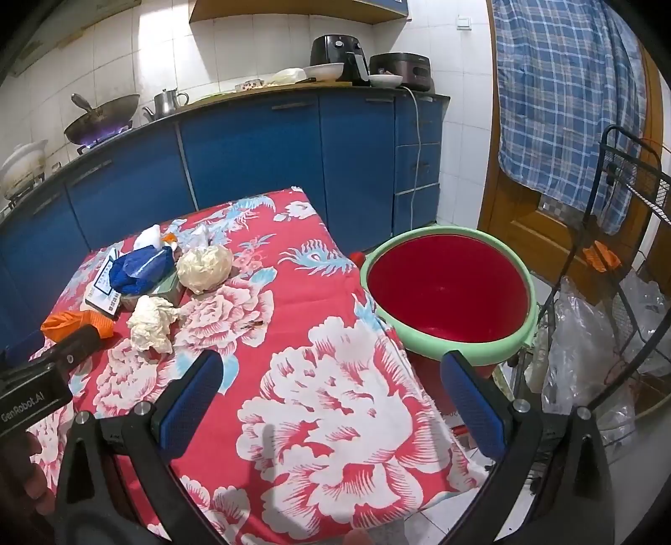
1. From this vantage point, how far off is the surface at (356,132)?
(A) 34 inches
(B) 123 inches
(C) 65 inches
(A)
2. I want to know how far the surface at (292,208) is from the camera.
(A) 17 inches
(B) 28 inches
(C) 46 inches
(D) 10 inches
(A)
3. From where this photo was taken, how far away is the surface at (149,137)?
(A) 86 inches
(B) 9 inches
(C) 41 inches
(D) 19 inches
(D)
4. I'm trying to tell which is farther from the camera, the surface at (227,339) or the surface at (439,187).
(A) the surface at (439,187)
(B) the surface at (227,339)
(A)
5. Which sits further from the lens, the surface at (504,446) or the surface at (312,325)?
(A) the surface at (504,446)
(B) the surface at (312,325)
(B)
6. Let me check the distance from the surface at (439,187) to the surface at (504,446).
(A) 41 inches
(B) 60 inches
(C) 88 inches
(B)
7. I want to know how far the surface at (149,137) is from the surface at (227,339).
(A) 46 inches
(B) 26 inches
(C) 82 inches
(D) 14 inches
(B)
8. how far away is the surface at (356,132) from the surface at (292,208)
(A) 55 inches
(B) 25 inches
(C) 260 inches
(D) 119 inches
(B)
